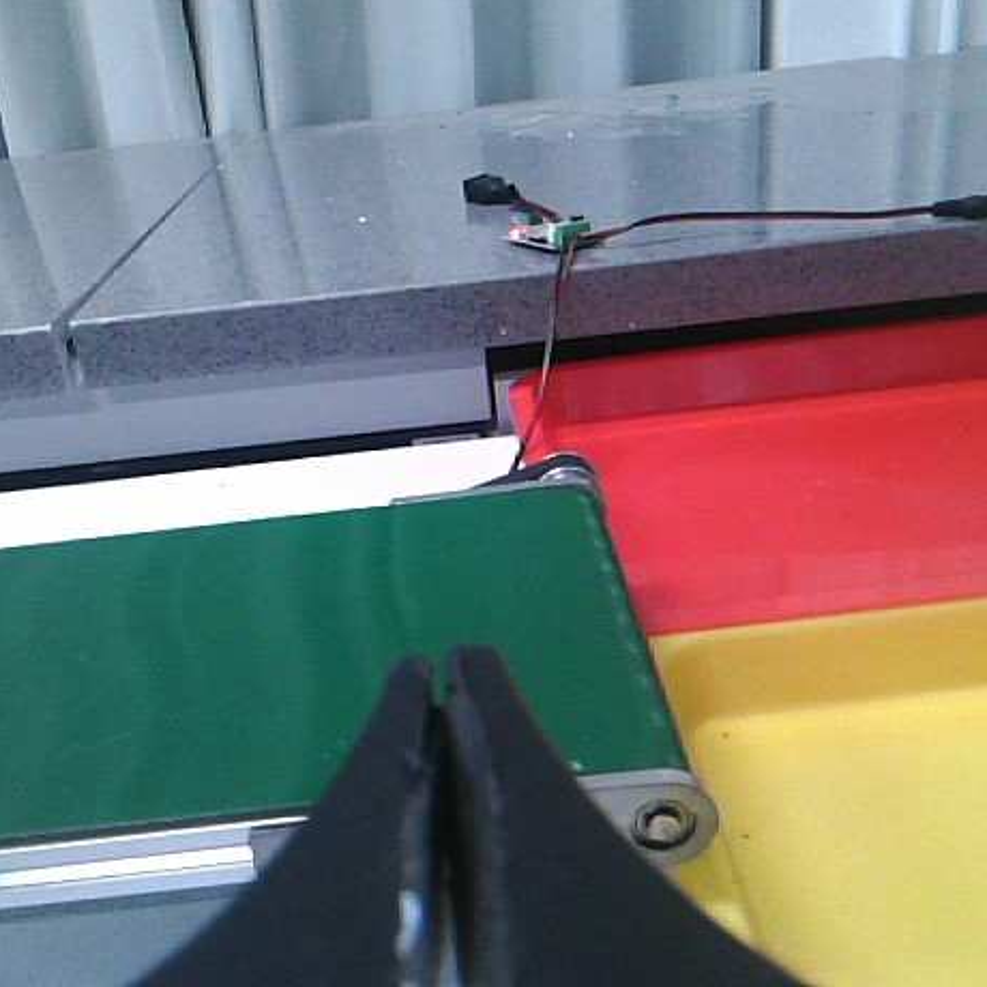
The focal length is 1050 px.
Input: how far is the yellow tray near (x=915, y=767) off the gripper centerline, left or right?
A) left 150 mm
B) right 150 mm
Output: B)
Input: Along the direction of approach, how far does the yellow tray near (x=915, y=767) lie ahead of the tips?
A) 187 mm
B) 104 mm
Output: A)
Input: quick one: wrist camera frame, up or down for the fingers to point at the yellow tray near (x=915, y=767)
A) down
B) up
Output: A)
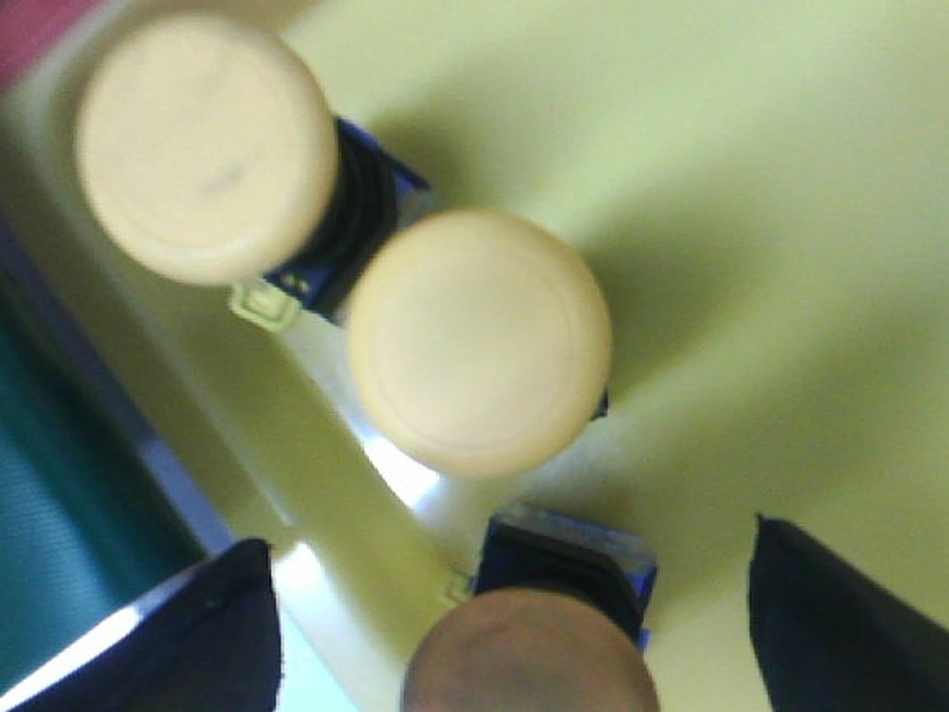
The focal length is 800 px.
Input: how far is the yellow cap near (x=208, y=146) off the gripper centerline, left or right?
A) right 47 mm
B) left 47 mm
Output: B)
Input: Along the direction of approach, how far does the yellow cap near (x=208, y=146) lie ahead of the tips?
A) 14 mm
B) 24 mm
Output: B)
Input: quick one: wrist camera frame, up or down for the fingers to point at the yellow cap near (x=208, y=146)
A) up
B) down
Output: A)
